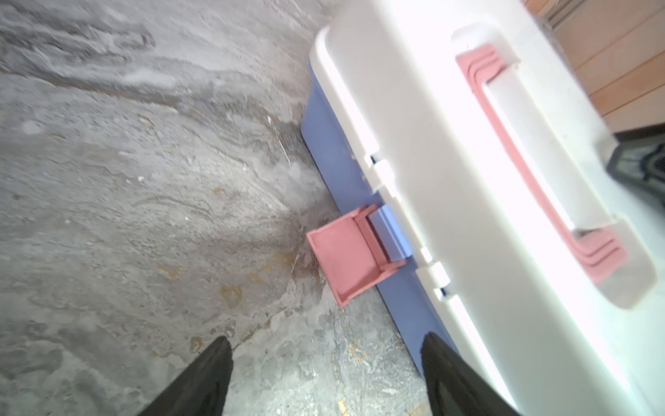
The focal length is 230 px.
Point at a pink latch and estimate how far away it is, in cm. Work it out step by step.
Position in the image: (347, 247)
Edges: (323, 270), (380, 242)
Size in pixels = sqrt((380 - 323)^2 + (270 - 242)^2) = 64 px
Real size: about 4.2 cm
Depth = focal length * real size / size in pixels = 230 * 4.2 / 64 = 15.1 cm
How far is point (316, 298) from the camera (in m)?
0.183
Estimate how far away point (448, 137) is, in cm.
10.5
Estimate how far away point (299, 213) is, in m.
0.201
